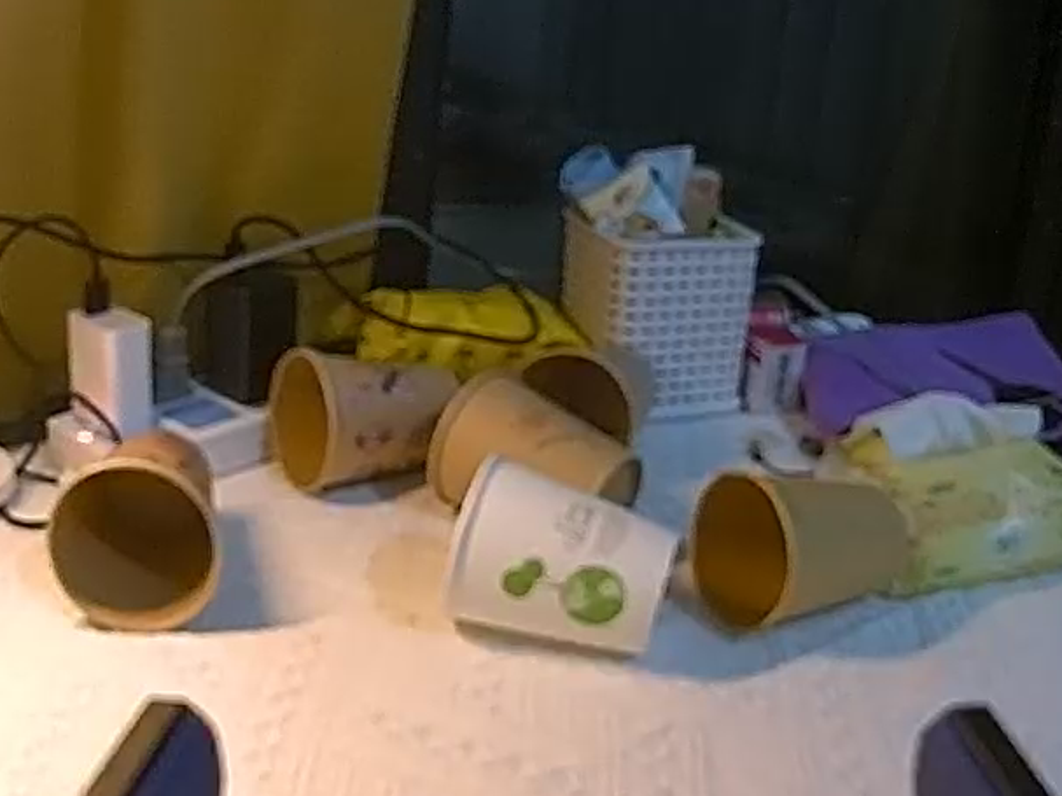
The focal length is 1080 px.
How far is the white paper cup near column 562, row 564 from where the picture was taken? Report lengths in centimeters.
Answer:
Roughly 40.9 cm.
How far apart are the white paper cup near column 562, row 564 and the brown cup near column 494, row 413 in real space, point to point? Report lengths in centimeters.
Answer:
~11.2 cm
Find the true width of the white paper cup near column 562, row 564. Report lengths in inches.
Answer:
I'd estimate 3.3 in.
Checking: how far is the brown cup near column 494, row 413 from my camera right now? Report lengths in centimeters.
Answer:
About 49.8 cm from the camera.
